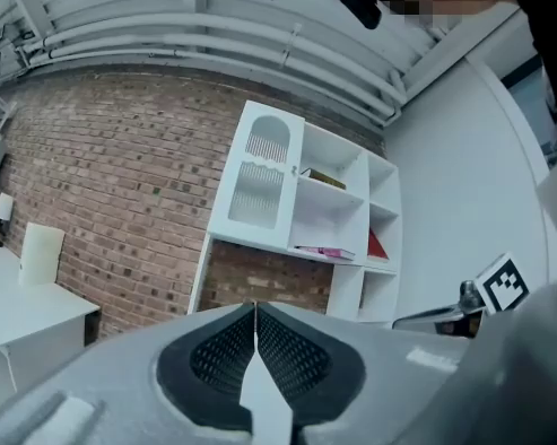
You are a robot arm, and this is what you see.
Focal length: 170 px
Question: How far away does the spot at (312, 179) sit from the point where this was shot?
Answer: 748 millimetres.

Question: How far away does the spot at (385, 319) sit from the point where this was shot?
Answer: 805 millimetres.

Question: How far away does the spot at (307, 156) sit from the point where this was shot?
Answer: 1061 millimetres.

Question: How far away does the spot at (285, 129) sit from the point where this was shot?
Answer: 747 millimetres.

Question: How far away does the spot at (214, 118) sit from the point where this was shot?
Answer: 979 millimetres.

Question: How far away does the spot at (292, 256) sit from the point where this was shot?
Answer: 989 millimetres.

